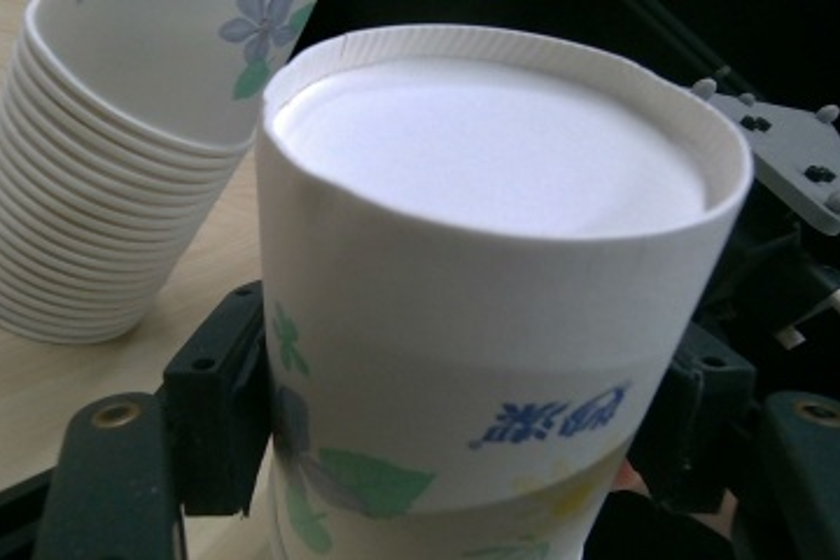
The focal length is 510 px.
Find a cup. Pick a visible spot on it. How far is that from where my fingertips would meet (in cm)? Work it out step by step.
Where the fingertips would meet: pixel (428, 313), depth: about 11.4 cm
Cup: pixel (474, 351), depth: about 5.0 cm
Forward = object depth - fingertip depth = 5.0 - 11.4 = -6.4 cm
Right of the fingertips: about -0.1 cm
Down from the fingertips: about 0.0 cm
Total distance = sqrt(forward^2 + right^2 + down^2) = sqrt((-6.4)^2 + (-0.1)^2 + 0.0^2) = 6.4 cm
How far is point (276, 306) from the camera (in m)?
0.064
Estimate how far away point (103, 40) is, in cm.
12.9
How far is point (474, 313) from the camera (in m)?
0.048
